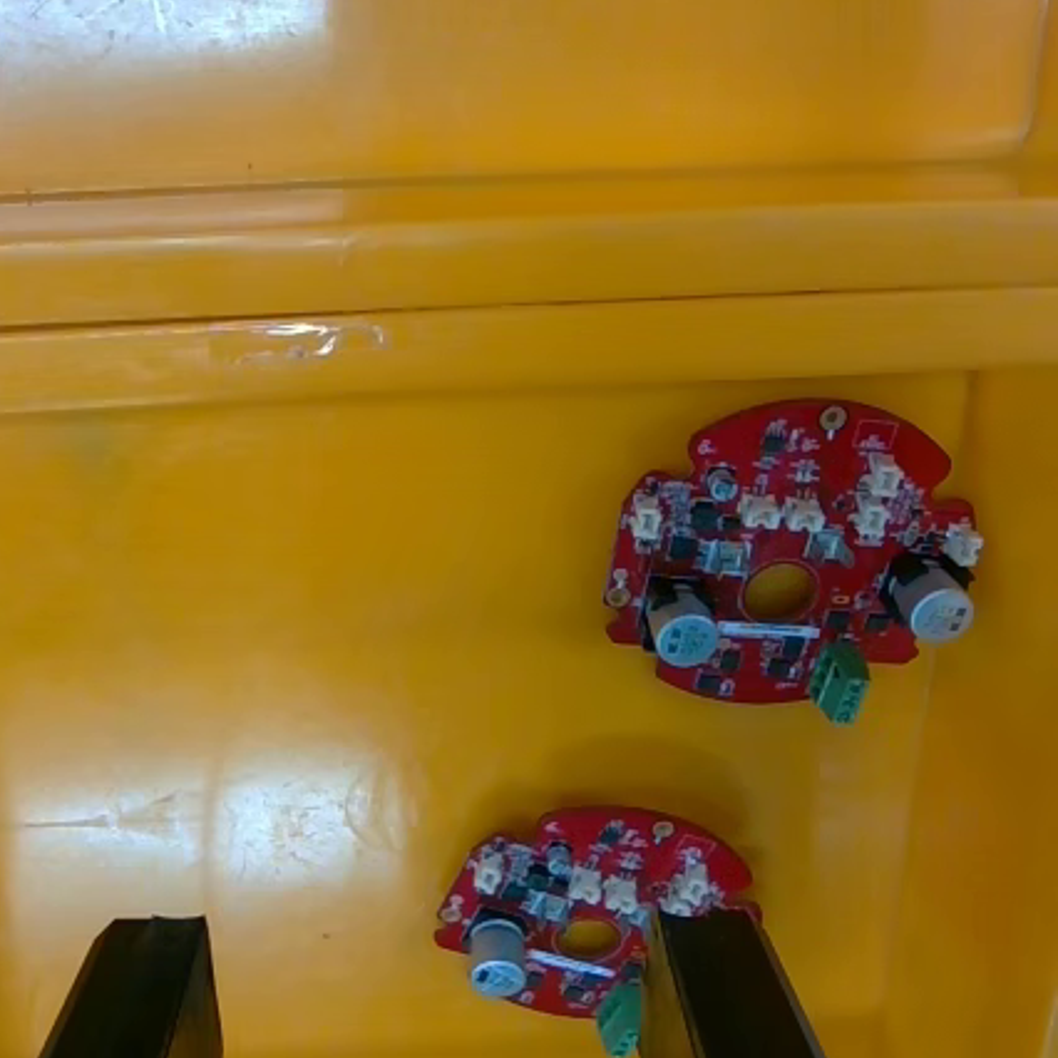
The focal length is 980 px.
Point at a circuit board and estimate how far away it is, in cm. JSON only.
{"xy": [840, 500], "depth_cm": 24.0}
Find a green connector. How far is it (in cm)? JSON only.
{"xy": [840, 676], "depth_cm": 25.4}
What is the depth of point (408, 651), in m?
0.27
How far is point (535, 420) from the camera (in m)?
0.24
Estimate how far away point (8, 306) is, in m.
0.17
